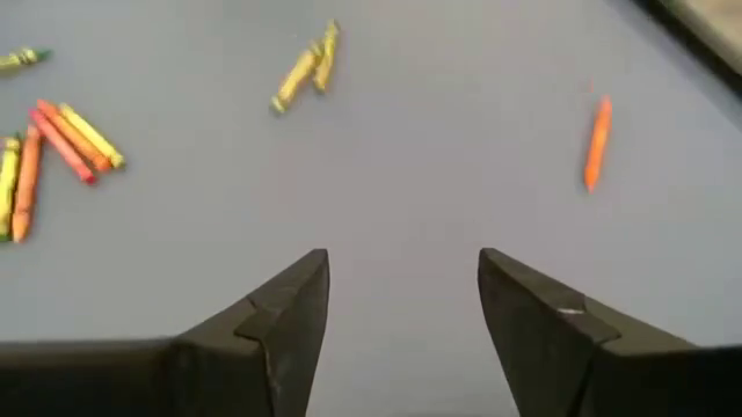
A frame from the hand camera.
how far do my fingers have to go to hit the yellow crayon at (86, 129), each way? The move that takes the tool tip to the yellow crayon at (86, 129), in its own frame, is 22.7 cm left, 1.1 cm up and 19.0 cm forward.
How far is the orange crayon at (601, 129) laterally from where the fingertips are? The lateral offset of the orange crayon at (601, 129) from the gripper fingertips is 18.2 cm right.
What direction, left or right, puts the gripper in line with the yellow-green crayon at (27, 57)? In this image, the yellow-green crayon at (27, 57) sits on the gripper's left.
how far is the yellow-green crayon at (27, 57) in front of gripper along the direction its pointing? In the pointing direction, the distance still to close between the jaws and the yellow-green crayon at (27, 57) is 24.7 cm.
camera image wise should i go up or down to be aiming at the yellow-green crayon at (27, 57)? Judging by the wrist camera, the tool tip reaches alignment with the yellow-green crayon at (27, 57) by moving up.
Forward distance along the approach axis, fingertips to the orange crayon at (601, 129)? In the gripper's forward direction, the gap from the tips to the orange crayon at (601, 129) measures 22.3 cm.
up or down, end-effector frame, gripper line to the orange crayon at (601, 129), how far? In the gripper's frame, the orange crayon at (601, 129) sits relative to its pointing line, up or down, at 0.6 cm up.
